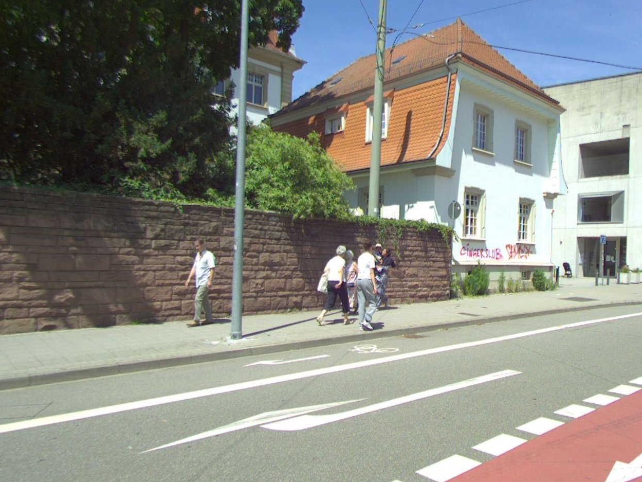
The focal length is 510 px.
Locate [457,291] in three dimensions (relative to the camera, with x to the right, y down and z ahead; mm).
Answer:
(4877, 1732, 17777)

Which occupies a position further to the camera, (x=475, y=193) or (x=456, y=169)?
(x=475, y=193)

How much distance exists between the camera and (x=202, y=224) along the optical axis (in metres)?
11.1

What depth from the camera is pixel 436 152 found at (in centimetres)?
1670

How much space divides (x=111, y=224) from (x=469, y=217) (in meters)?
12.9

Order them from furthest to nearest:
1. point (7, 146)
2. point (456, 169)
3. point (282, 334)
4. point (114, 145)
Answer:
point (456, 169) → point (114, 145) → point (7, 146) → point (282, 334)

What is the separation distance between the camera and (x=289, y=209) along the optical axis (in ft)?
41.2

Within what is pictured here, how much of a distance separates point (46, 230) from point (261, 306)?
4585mm

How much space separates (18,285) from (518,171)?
17.9 meters

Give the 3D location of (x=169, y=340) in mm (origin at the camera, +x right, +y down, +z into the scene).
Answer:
(-2450, 1580, 8630)

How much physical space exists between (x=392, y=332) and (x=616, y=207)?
30.5 m

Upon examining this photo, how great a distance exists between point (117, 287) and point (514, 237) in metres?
15.8

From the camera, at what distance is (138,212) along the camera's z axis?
10228 mm

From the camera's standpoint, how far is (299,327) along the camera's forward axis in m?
10.2

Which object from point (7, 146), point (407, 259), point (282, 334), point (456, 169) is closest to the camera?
point (282, 334)

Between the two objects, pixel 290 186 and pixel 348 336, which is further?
pixel 290 186

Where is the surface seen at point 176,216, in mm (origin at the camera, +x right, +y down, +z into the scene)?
(-2901, -470, 10728)

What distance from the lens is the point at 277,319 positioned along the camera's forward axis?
36.4ft

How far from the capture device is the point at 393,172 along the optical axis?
1879 centimetres

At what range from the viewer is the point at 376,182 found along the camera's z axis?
623 inches

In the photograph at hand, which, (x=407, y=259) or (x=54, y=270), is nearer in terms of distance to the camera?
(x=54, y=270)

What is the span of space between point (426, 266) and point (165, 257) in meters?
8.18

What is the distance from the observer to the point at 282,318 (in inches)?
446
